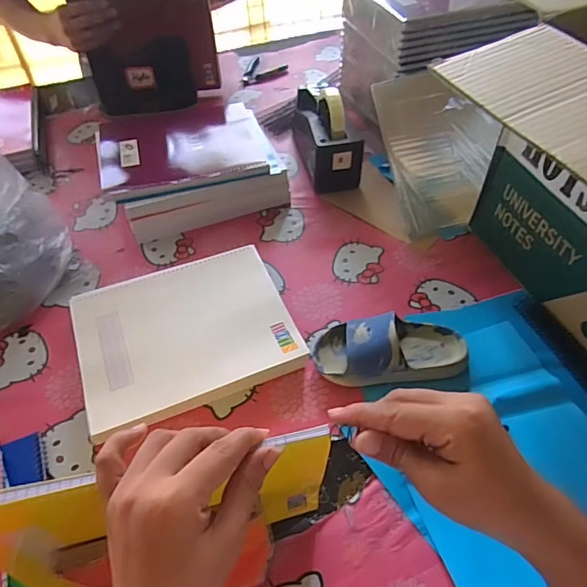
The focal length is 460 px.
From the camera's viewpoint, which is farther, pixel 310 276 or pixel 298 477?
pixel 310 276

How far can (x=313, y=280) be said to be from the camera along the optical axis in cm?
65.7

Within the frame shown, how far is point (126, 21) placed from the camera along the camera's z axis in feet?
2.81

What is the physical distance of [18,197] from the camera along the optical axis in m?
0.61

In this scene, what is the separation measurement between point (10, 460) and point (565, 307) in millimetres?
649

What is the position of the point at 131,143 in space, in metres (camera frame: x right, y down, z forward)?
(-0.264, -0.243, 0.756)

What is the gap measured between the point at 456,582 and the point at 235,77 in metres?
1.00

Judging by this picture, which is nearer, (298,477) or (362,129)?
(298,477)

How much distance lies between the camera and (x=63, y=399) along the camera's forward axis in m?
0.54

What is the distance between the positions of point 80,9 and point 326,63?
1.715 ft

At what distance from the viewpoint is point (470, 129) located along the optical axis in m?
0.71

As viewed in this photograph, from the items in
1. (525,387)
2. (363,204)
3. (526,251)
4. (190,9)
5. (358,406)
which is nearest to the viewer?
(358,406)

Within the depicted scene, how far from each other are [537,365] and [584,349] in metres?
0.06

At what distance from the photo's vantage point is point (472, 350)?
55.6cm

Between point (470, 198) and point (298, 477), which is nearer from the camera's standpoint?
point (298, 477)

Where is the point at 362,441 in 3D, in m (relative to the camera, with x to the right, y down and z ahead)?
(0.042, 0.090, 0.281)

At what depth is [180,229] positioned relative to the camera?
0.71 metres

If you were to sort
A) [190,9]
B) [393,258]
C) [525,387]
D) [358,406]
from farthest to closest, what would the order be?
[190,9] > [393,258] > [525,387] > [358,406]

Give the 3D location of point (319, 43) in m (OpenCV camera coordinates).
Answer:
(0.065, -0.618, 1.146)

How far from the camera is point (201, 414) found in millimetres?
527

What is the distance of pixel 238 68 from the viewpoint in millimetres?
1063

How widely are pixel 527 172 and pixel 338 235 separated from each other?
0.27 m

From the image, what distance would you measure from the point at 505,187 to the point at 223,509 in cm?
54.0
